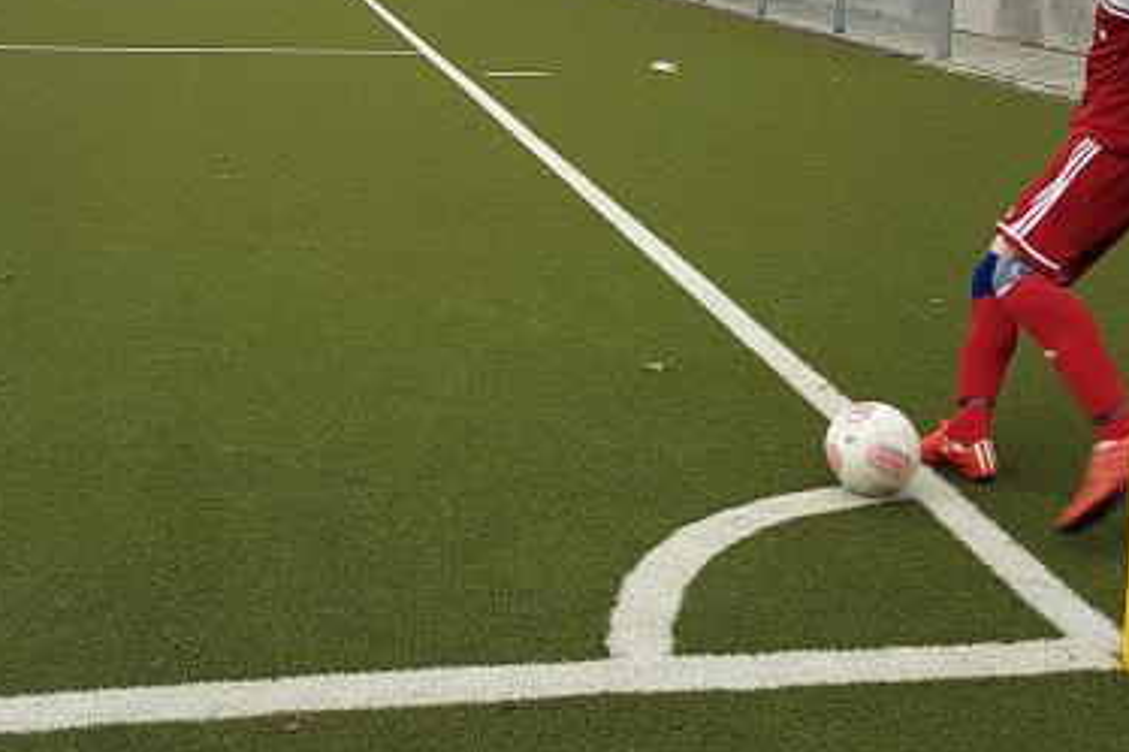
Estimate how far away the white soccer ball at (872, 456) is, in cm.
407.4
